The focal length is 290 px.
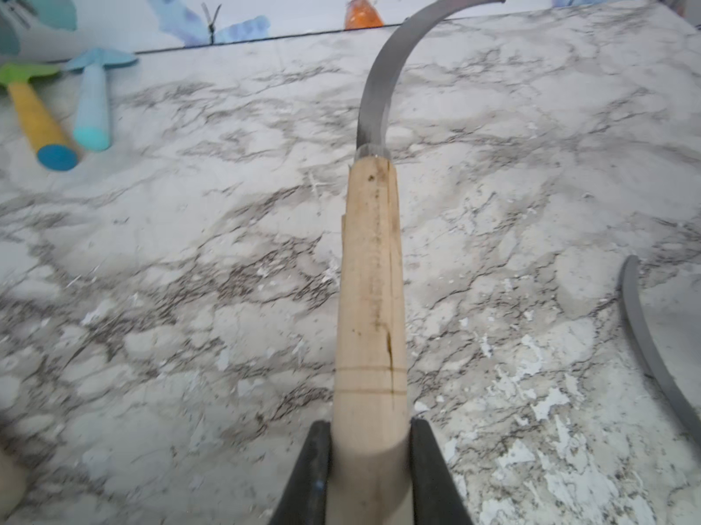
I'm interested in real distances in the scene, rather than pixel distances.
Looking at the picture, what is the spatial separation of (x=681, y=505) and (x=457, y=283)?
17.5 cm

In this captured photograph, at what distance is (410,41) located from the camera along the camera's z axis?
13.5 centimetres

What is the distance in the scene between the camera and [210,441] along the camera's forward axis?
0.581 feet

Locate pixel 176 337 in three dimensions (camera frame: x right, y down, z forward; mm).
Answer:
(-119, 48, 205)

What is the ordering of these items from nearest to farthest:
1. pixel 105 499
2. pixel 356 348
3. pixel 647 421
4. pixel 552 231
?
1. pixel 356 348
2. pixel 105 499
3. pixel 647 421
4. pixel 552 231

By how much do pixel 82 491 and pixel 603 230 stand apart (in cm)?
40.9

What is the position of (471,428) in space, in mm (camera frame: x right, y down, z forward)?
(77, 98, 182)

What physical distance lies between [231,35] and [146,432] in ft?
1.43

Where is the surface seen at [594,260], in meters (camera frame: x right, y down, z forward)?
(0.204, -0.001, 0.240)

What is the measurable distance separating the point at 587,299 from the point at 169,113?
0.42m

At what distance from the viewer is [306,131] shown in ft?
0.99

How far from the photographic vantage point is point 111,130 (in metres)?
0.30

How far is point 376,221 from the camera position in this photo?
3.80 inches

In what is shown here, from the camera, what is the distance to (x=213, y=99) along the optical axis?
12.70 inches

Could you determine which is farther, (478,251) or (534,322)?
(478,251)

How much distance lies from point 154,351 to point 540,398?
0.848ft

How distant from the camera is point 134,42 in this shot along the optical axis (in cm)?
38.1

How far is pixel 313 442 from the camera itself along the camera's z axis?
3.05 inches

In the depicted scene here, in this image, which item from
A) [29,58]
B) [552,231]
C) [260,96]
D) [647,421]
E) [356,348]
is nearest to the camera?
[356,348]

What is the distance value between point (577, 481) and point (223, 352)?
23.3cm

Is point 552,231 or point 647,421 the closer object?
point 647,421

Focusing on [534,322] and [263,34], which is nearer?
[534,322]

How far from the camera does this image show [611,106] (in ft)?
1.10
